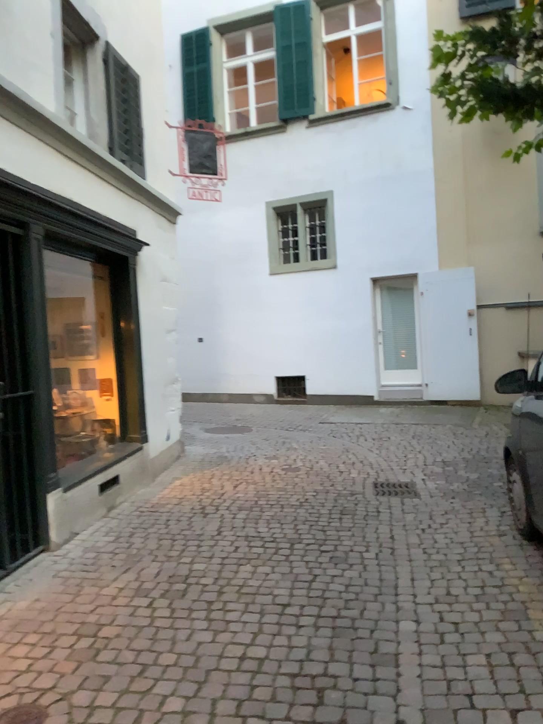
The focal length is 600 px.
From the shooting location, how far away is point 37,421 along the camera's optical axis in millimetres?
4105

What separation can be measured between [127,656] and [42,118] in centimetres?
355

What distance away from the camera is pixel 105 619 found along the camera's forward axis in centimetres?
297

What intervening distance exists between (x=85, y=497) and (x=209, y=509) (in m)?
0.96

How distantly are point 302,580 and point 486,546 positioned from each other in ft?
4.02

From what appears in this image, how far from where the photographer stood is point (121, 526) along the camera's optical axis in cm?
439

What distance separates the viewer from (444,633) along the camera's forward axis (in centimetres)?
273

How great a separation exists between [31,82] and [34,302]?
1539 millimetres

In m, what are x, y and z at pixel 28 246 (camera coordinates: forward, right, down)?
(4.04, -1.63, -0.73)

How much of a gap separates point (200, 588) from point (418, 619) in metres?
1.18

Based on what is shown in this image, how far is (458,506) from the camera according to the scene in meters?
4.59

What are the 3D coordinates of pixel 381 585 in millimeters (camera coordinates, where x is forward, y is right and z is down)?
(3289, 612, 1269)

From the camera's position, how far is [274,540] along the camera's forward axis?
4062 mm

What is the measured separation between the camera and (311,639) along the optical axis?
2.73 meters

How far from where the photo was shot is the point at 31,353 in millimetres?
4062

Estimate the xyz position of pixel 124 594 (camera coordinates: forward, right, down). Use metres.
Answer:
(3.26, -0.79, 1.30)

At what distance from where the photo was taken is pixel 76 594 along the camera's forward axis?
327 centimetres
